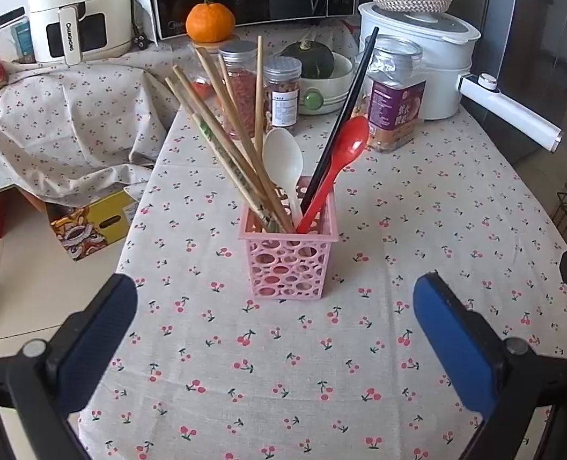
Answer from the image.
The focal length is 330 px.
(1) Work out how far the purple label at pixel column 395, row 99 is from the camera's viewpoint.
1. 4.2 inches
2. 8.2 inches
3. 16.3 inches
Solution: 3.
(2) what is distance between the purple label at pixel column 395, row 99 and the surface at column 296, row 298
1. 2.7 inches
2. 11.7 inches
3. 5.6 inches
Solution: 2.
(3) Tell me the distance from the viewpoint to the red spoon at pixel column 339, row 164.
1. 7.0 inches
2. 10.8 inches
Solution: 2.
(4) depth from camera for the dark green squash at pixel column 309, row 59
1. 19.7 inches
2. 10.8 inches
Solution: 1.
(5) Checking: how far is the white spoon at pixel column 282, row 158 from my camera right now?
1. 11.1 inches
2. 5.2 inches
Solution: 1.
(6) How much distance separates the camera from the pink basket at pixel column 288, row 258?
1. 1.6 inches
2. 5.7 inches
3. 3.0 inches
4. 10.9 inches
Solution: 4.
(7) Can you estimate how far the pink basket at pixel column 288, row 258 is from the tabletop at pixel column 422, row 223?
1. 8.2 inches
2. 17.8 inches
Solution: 1.
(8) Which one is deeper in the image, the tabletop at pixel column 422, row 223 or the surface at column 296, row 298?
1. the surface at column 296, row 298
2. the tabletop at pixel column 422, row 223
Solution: 2.
